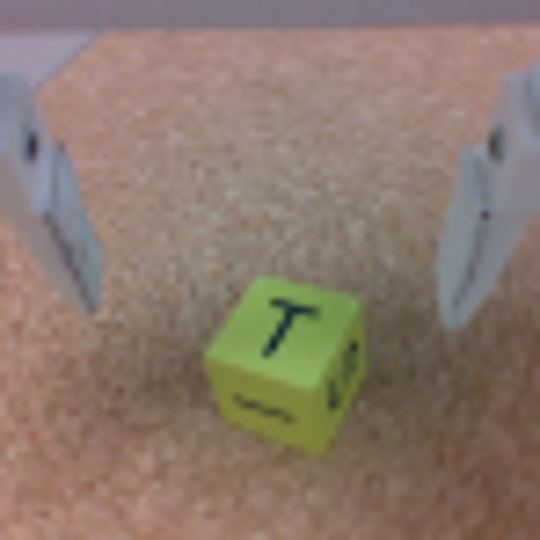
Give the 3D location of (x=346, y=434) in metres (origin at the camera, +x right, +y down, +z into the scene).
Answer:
(0.023, 0.050, 0.231)

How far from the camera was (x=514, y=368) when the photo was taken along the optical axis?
9.43 inches

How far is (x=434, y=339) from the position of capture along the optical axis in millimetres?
252

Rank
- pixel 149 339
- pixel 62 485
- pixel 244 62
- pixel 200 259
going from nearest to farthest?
1. pixel 62 485
2. pixel 149 339
3. pixel 200 259
4. pixel 244 62

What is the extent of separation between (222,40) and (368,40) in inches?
3.10

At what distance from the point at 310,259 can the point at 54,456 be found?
0.112 metres

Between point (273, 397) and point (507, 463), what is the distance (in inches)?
2.73

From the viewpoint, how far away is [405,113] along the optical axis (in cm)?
34.5

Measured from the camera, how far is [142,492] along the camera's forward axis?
22.6 cm

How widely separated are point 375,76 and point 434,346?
0.554 ft

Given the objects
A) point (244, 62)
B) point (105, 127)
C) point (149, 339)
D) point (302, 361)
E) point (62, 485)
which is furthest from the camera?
point (244, 62)

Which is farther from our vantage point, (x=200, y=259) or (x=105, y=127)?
(x=105, y=127)

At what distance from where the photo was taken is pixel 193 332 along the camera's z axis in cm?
26.9

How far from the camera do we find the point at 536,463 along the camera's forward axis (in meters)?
0.216

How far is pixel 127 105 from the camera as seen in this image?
0.380m

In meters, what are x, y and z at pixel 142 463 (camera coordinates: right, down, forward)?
(-0.039, 0.059, 0.233)

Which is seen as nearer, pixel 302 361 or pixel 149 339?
pixel 302 361

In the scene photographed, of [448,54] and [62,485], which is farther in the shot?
[448,54]

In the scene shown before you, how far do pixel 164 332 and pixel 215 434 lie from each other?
4.9 cm

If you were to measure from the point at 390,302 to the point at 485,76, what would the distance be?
0.149 metres

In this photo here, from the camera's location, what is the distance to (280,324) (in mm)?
220

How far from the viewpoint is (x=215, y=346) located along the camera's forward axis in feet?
0.713

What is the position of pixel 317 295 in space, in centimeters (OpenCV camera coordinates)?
(1.4, 0.8, 22.6)
